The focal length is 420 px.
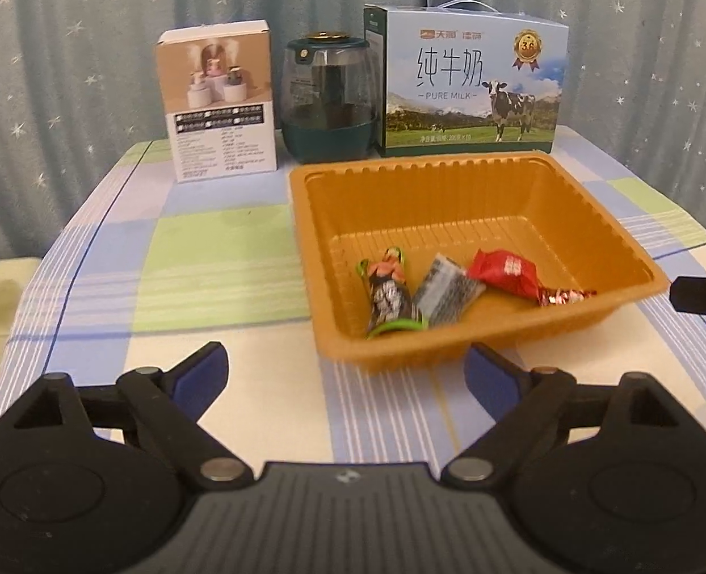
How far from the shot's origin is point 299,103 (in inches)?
18.23

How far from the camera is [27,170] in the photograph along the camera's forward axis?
0.628 m

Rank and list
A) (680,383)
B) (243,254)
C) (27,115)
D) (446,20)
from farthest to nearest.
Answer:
1. (27,115)
2. (446,20)
3. (243,254)
4. (680,383)

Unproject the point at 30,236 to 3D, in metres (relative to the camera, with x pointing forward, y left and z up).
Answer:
(0.739, 0.717, 0.093)

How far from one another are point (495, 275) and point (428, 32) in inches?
12.47

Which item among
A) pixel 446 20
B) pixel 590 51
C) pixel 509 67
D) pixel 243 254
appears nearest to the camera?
pixel 243 254

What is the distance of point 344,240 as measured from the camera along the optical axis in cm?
39.4

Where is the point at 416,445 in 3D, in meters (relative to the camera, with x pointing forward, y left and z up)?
(0.247, -0.039, -0.098)

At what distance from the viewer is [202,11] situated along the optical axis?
542 millimetres

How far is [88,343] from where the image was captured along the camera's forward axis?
0.969 feet

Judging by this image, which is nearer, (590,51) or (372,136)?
(372,136)

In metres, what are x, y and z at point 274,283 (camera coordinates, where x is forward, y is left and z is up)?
(0.357, 0.066, 0.003)

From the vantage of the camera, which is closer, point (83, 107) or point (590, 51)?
point (83, 107)

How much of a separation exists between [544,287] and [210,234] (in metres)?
0.325

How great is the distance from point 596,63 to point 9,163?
1226 millimetres

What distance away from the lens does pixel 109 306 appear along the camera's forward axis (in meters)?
0.326

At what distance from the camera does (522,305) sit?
13.07 inches

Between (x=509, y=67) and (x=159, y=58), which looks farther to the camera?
(x=509, y=67)

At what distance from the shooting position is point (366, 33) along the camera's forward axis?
19.37 inches

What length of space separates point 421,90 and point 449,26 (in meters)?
0.092

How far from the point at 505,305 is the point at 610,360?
10.0 cm

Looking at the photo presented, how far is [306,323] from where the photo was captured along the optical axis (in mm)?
324

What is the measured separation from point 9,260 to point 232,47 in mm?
641
